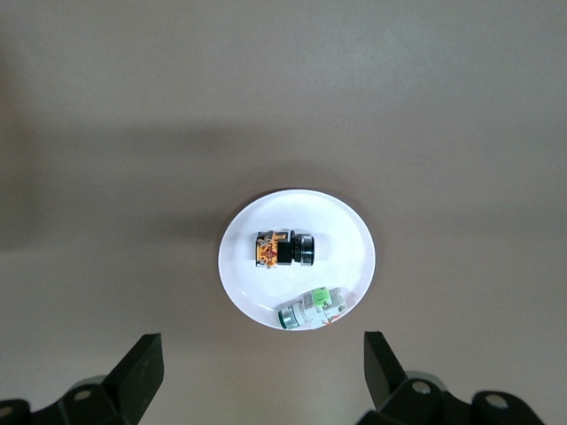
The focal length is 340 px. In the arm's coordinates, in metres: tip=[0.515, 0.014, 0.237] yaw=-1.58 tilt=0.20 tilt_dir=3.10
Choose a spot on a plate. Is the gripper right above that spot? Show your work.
Plate: pixel (345, 256)
Spot straight below the gripper: (274, 200)
Error right in the picture ≈ 0.086 m
Error up in the picture ≈ -0.072 m
Picture right, in the arm's axes = (cos(yaw), sin(yaw)) = (cos(-1.58), sin(-1.58)) = (-0.009, -1.000)
Picture up, in the arm's axes = (-sin(yaw), cos(yaw)) = (1.000, -0.009)
Move = error right × picture right + error up × picture up = 0.086 × (-0.009, -1.000) + (-0.072) × (1.000, -0.009) = (-0.073, -0.085) m
Target = tip + move = (0.515, 0.014) + (-0.073, -0.085) = (0.442, -0.071) m
Length of the move = √((-0.073)² + (-0.085)²) = 0.112 m
Lined up (within 0.02 m)? 0.112 ≥ 0.02, so no
